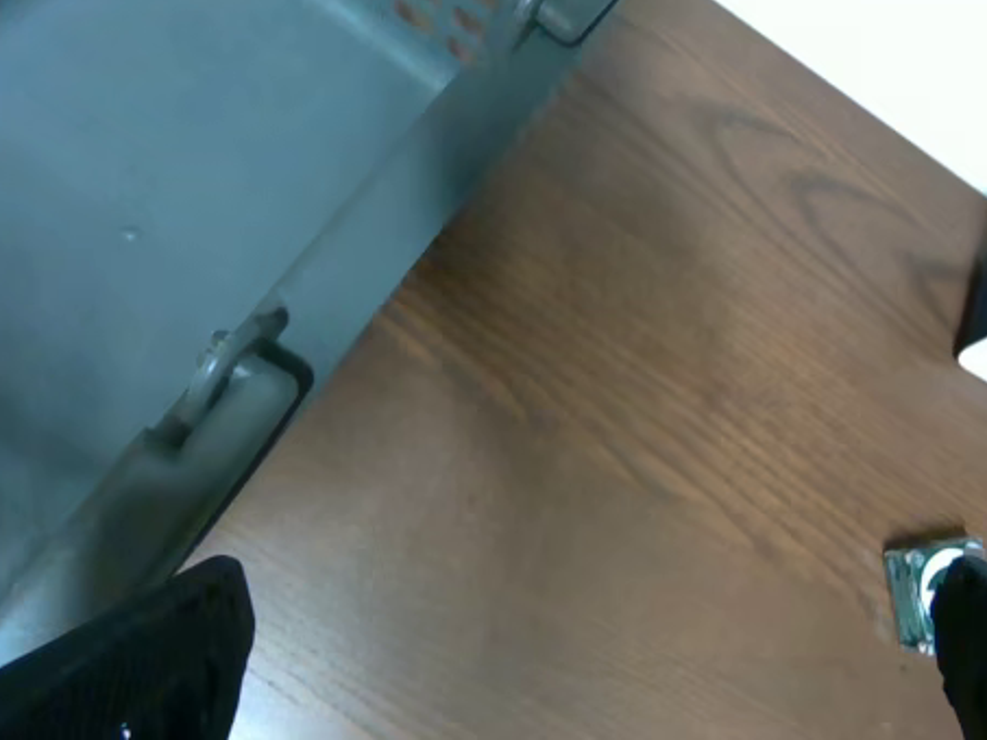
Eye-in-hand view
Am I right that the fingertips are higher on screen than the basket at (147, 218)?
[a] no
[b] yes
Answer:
a
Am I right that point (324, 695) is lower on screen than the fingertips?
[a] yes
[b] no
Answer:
a
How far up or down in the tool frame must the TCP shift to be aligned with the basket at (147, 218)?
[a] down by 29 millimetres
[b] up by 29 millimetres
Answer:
a
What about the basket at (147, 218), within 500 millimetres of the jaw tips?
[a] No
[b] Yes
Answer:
b
